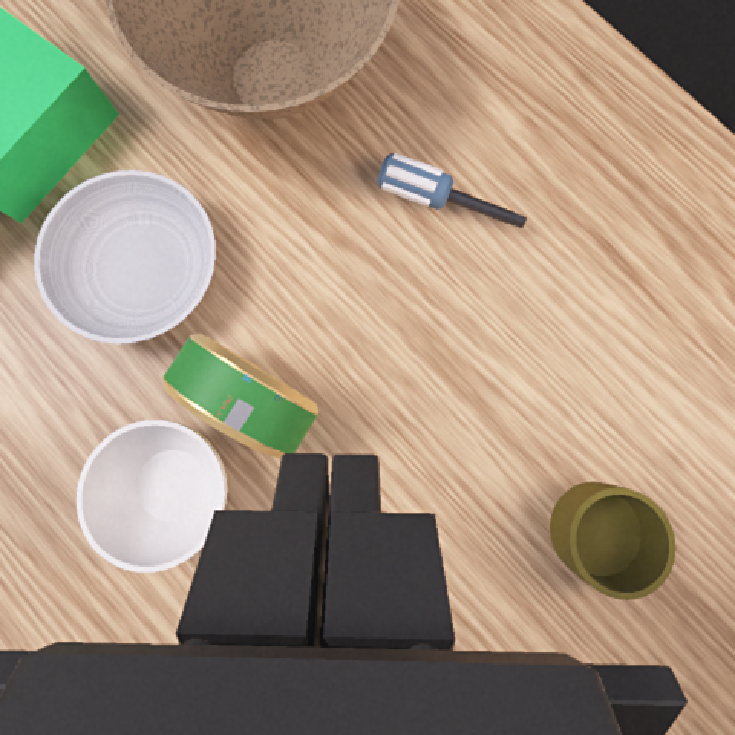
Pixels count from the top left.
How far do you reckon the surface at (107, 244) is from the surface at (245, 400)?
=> 17.4 centimeters
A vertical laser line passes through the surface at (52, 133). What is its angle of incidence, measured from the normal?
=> 90°
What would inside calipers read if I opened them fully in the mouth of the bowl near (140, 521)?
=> 7.6 centimeters
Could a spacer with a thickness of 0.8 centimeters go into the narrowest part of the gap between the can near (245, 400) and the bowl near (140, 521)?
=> yes
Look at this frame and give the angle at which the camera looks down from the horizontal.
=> 84°
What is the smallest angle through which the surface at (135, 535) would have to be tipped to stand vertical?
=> 35°
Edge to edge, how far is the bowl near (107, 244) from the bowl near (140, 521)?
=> 4.8 centimeters
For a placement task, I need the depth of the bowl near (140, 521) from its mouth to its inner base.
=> 3.4 centimeters
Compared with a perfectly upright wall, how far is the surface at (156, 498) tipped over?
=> 90°
